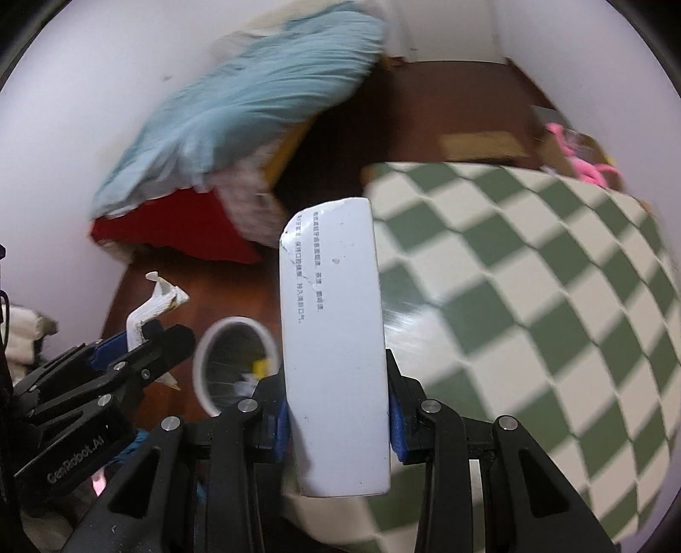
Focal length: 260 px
Of the two, pixel [212, 166] and the carton at [335, 349], which is closest to the camera? Tell me briefly. The closer one is the carton at [335, 349].
Find the distance between pixel [206, 89] and the camera. Tell me briefly. It's 115.4 centimetres away.
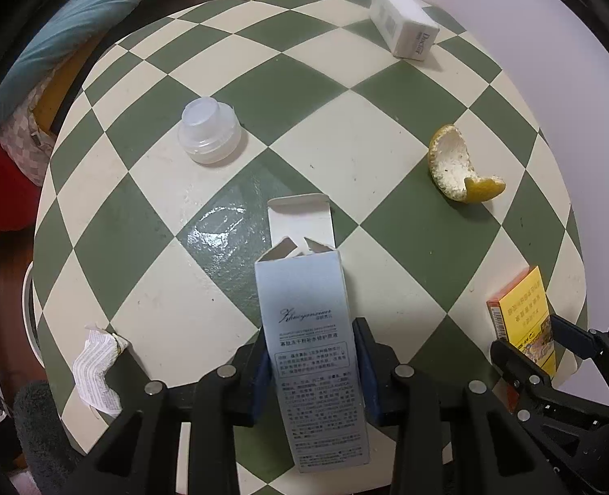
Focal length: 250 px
Of the two, the grey carton at [307, 349] and pixel [138, 102], which is closest to the camera? Tell me briefly. The closer one is the grey carton at [307, 349].
Find the distance between pixel [201, 169] and the camera. Tell me briefly. It's 15.4 centimetres away.
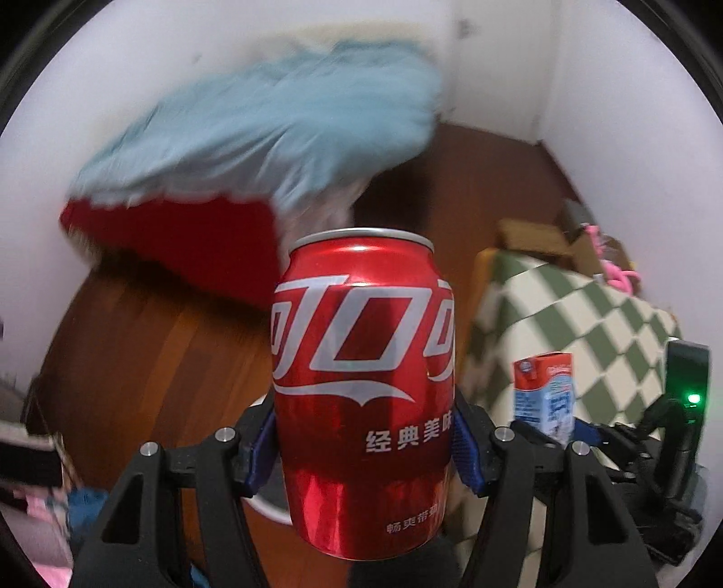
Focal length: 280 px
Of the two, pixel [524, 260] and the red Coca-Cola can at [364, 389], which is closest to the camera? Tell me briefly. The closer one is the red Coca-Cola can at [364, 389].
Find the distance between pixel [457, 509] and the camera. Tell me briefly. It's 29.2 centimetres away.
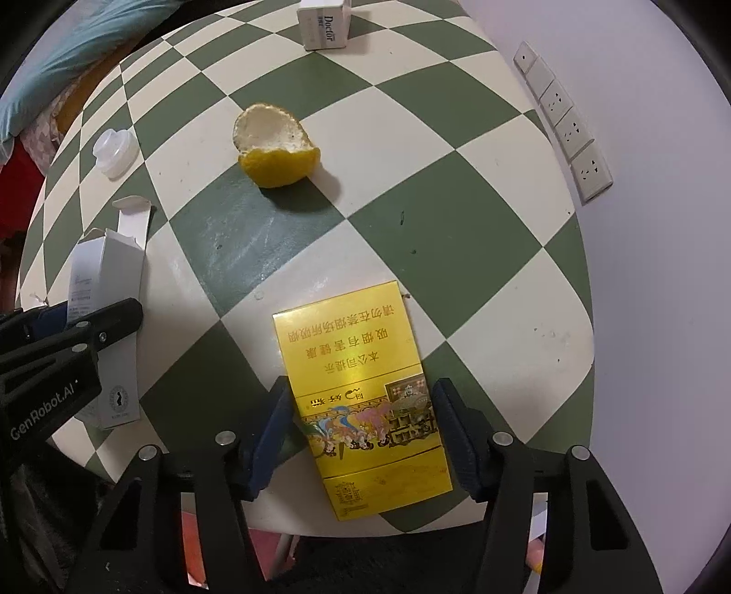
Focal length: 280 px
Of the two, pixel [464, 416] and the yellow pack at [360, 393], which is closest to the camera? Tell me briefly. The closer one is pixel [464, 416].
Find the distance between pixel [451, 349] and the camera. Tell me briefly. It's 13.6 centimetres away.
